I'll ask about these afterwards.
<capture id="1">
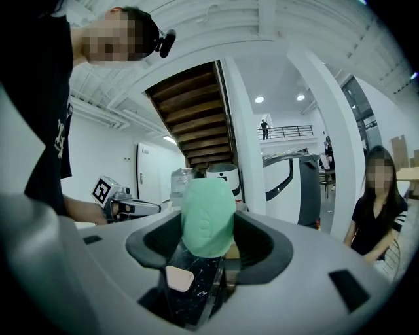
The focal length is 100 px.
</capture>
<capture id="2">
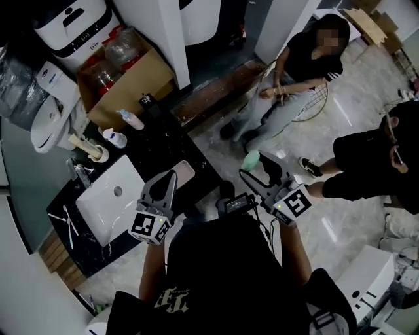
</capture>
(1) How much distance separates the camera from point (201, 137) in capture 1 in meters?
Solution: 2.27 m.
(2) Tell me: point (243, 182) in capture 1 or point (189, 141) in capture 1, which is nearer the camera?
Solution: Point (243, 182) in capture 1.
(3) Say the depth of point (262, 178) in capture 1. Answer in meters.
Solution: 0.71 m.
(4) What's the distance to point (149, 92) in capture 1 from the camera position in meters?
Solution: 1.38 m.
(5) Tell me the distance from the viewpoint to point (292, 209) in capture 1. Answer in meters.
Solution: 0.80 m.
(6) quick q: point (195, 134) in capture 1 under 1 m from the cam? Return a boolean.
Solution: False
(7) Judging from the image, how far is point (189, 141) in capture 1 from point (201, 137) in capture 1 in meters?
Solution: 0.32 m.
